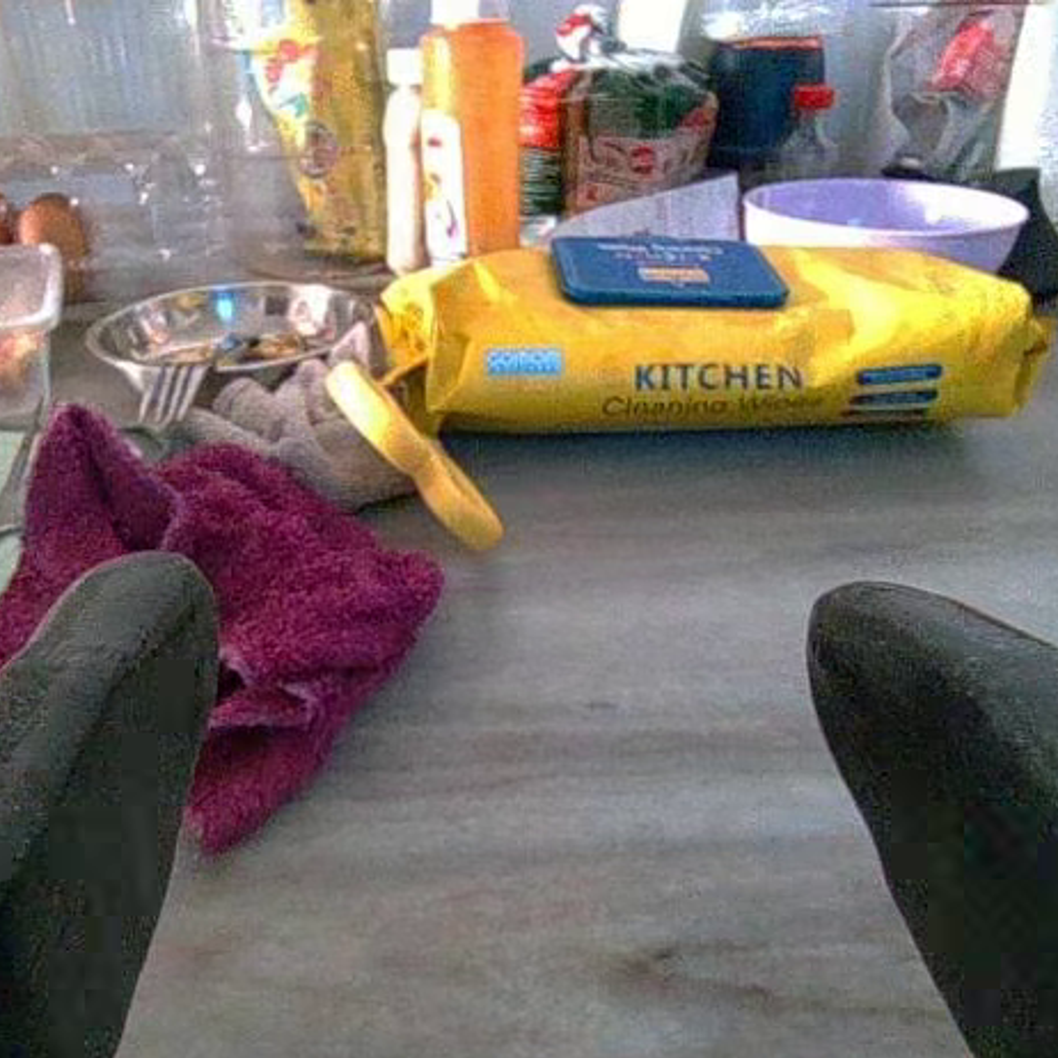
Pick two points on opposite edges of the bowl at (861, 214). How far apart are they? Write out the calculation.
Physical size ≈ 14.1 cm
Endpoints: (744, 201), (1017, 233)
Apparent size = sqrt((1017 - 744)^2 + (233 - 201)^2) = 275 px
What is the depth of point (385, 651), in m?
0.238
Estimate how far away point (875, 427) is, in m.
0.387
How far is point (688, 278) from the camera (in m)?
0.369
